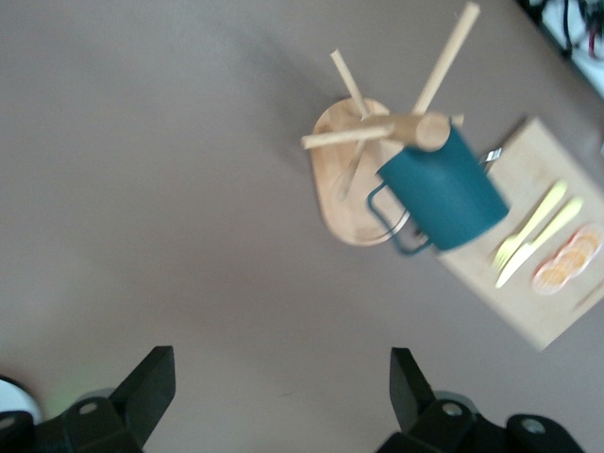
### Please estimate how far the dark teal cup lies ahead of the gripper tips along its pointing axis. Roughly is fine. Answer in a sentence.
Along the tool axis, the dark teal cup sits beyond the tool tip by 14cm.

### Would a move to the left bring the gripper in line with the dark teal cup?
no

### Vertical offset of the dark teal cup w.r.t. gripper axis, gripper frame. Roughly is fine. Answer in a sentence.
Relative to where the jaws point in the wrist view, the dark teal cup is 8cm up.

